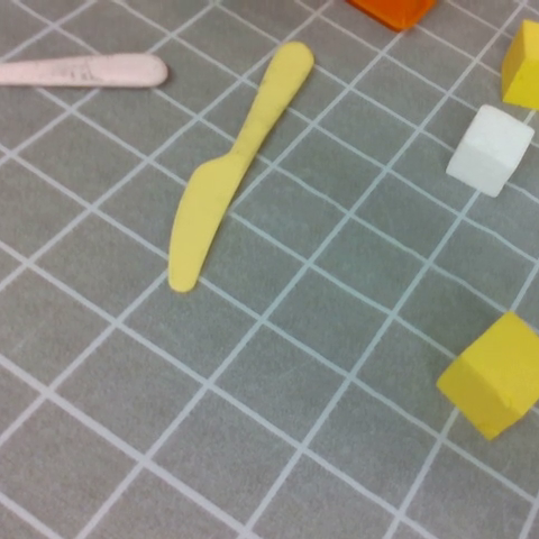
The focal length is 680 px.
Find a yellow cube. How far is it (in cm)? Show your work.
Position in the image: (502, 374)
Endpoints: (470, 344), (532, 406)
Span in the image = √((532 − 470)² + (406 − 344)²) = 88 px
Real span ≈ 3.5 cm
Depth = focal length × real span / span in the image = 680 × 3.5 / 88 = 27.0 cm
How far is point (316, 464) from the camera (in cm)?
28.0
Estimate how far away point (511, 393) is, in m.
0.28
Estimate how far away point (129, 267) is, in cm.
30.6
